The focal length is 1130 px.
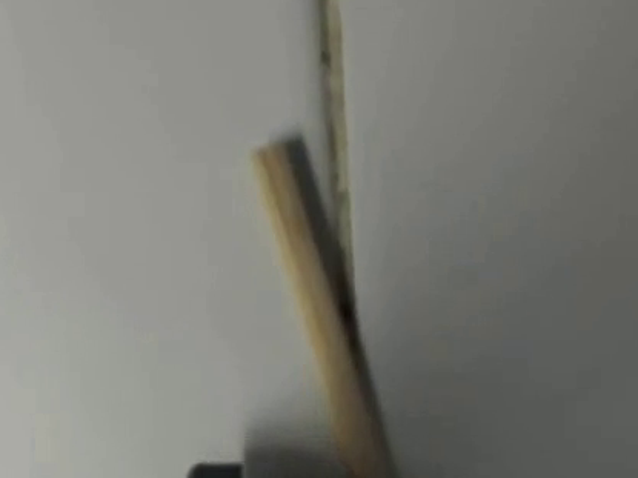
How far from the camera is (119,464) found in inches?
6.29

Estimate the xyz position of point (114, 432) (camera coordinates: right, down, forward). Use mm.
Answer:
(-29, 28, 158)

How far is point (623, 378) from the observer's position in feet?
0.497

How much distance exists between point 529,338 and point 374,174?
0.100ft

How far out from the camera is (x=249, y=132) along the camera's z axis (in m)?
0.146

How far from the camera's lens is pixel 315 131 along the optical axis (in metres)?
0.145

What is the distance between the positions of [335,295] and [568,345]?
1.26 inches

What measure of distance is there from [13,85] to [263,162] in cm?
3.3

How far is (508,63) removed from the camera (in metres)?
0.141

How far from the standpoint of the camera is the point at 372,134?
0.145m

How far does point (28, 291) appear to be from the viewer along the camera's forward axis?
153mm

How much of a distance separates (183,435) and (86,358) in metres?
0.017

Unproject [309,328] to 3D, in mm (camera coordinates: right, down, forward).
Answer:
(-1, 12, 152)

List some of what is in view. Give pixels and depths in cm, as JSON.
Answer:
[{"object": "thin pale wooden stick", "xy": [331, 338], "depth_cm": 15.1}]

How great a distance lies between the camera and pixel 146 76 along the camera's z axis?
0.145 metres
